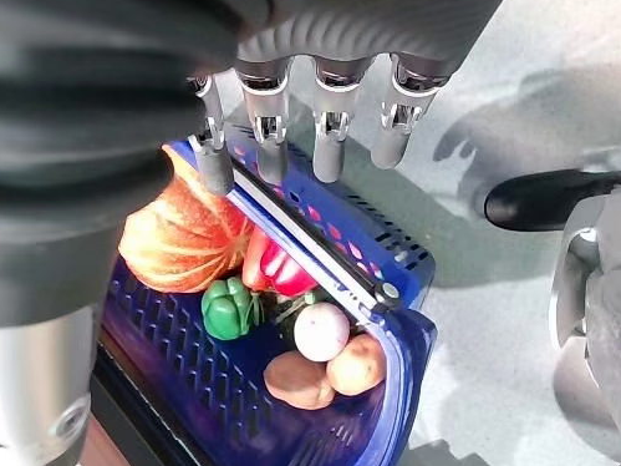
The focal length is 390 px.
Question: Tell me how far into the scene the surface at (118, 150) sits, measured from the camera. Roughly is fine.
Answer: roughly 49 mm

Question: Tell me how far into the scene the surface at (512, 214) sits, measured from the camera. Roughly is fine.
Answer: roughly 532 mm

Question: Tell me how far into the scene the surface at (458, 415) sits, measured from the camera. Roughly is fine.
Answer: roughly 647 mm

Question: Tell me how far into the scene the surface at (592, 167) sits, measured from the camera. Roughly is fine.
Answer: roughly 522 mm

Question: Tell me how far into the scene the surface at (47, 143) sits, measured from the camera. Roughly is fine.
Answer: roughly 42 mm

Question: Tell me how far into the scene the surface at (529, 51) sits, measured from the camera. Roughly is fine.
Answer: roughly 537 mm

Question: Depth estimate for the surface at (438, 244), please. Roughly is fine.
Answer: roughly 610 mm

